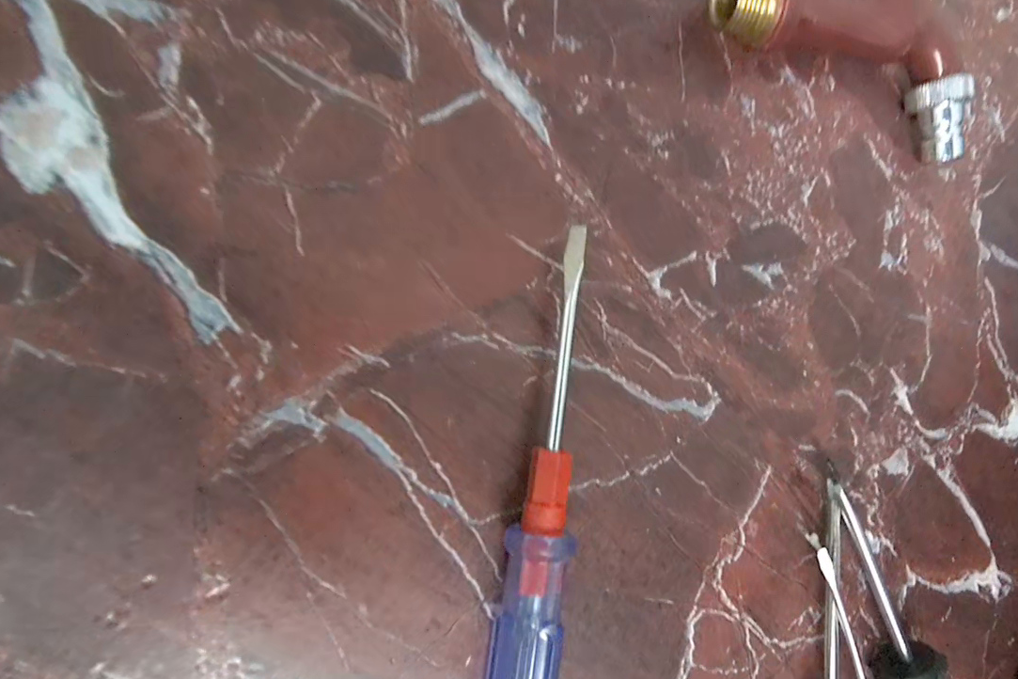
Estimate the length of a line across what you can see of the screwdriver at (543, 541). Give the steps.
Real size ~ 2.0 cm
Opposite edges: (505, 537), (576, 546)
Apparent size = sqrt((576 - 505)**2 + (546 - 537)**2) = 72 px
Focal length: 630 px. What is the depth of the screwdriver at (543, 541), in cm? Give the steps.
Distance = focal length * real size / apparent size = 630 * 2.0 / 72 = 17.5 cm
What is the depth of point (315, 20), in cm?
17.2
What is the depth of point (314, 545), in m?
0.17
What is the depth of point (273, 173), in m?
0.17
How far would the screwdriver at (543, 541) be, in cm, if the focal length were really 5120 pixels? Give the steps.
Distance = focal length * real size / apparent size = 5120 * 2.0 / 72 = 142.2 cm
